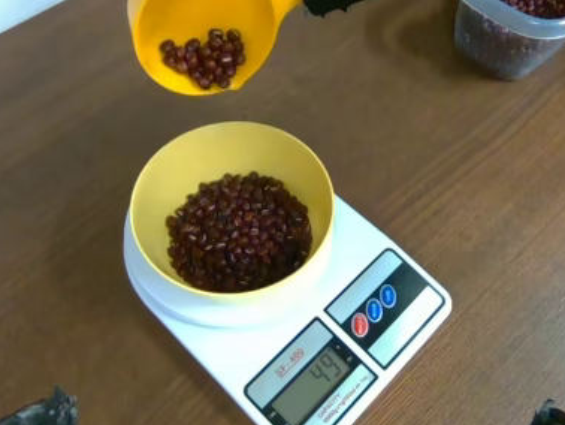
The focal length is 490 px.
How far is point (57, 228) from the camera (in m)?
0.370
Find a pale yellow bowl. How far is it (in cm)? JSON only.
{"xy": [239, 147], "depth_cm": 32.3}
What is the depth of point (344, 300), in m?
0.327
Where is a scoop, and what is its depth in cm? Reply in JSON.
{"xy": [174, 12], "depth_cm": 20.8}
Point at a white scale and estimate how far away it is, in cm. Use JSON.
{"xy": [302, 367], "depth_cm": 30.8}
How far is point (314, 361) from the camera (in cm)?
31.0
